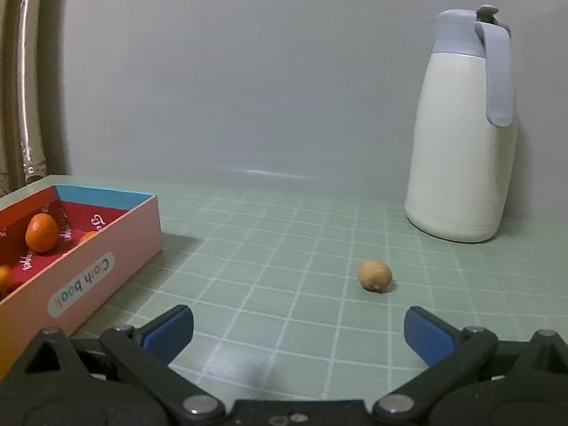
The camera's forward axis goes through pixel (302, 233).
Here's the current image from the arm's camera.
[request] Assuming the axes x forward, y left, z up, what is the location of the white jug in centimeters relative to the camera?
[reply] (31.0, -17.5, 10.9)
